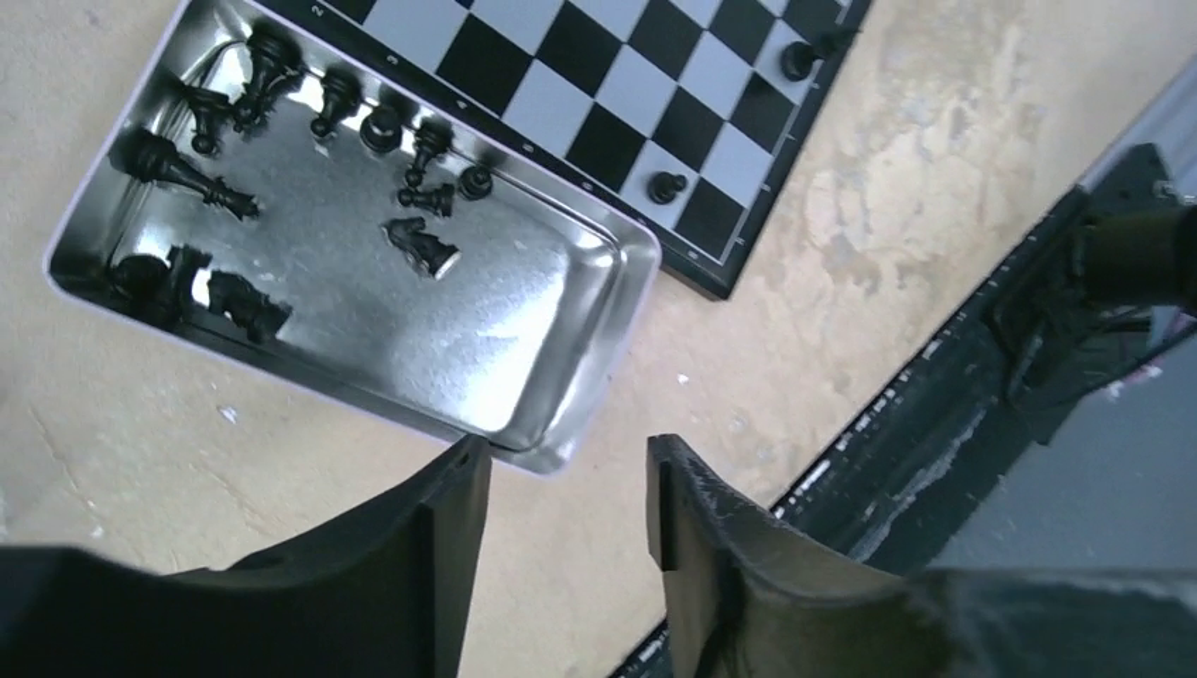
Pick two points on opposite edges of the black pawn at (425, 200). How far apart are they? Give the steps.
Physical size ≈ 2.3 cm
Opposite edges: (398, 200), (452, 200)
Apparent size = 452 - 398 = 54 px
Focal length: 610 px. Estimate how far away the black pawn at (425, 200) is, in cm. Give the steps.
Depth = focal length × physical size / apparent size = 610 × 2.3 / 54 = 26.0 cm
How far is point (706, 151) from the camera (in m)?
0.301
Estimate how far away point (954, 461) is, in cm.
39.1
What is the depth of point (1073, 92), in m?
0.418
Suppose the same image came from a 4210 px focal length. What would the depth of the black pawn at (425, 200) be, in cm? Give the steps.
Depth = focal length × physical size / apparent size = 4210 × 2.3 / 54 = 179.3 cm
